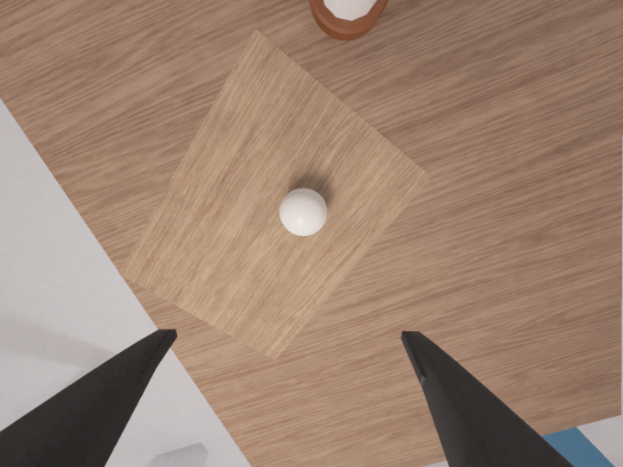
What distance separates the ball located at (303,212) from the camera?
30.4 cm
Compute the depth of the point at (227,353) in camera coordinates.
44.4 cm
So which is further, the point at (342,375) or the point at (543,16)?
The point at (342,375)
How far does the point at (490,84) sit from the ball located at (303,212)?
28.9 cm
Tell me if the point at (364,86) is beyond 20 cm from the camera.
Yes
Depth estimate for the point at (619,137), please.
34.4 cm
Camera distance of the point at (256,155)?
34.2 cm
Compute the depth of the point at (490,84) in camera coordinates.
32.2 cm
